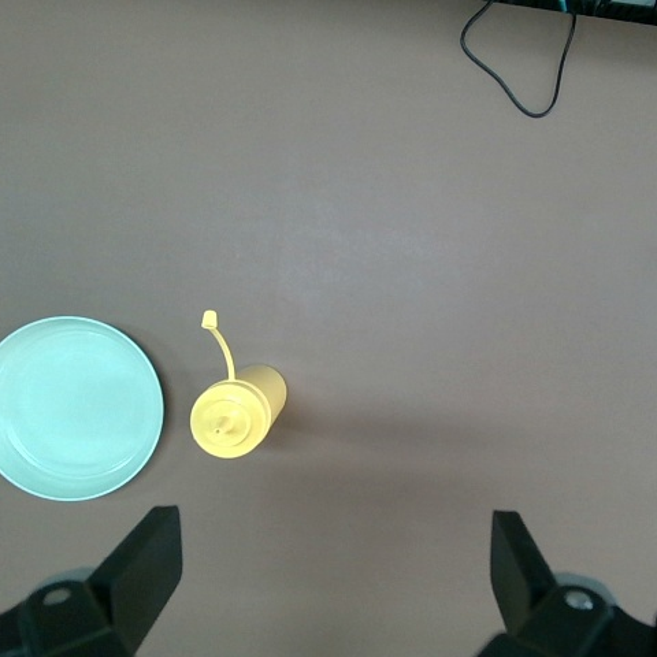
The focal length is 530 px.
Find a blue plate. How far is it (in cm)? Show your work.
Pixel: (66, 390)
Edges: (68, 316), (68, 500)
Apparent size = 500 - 316 = 184 px
Real size: about 19.8 cm
Distance from the camera = focal length * real size / apparent size = 530 * 19.8 / 184 = 57.0 cm
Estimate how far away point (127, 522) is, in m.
0.592
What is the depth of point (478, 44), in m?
0.597
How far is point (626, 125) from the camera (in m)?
0.608
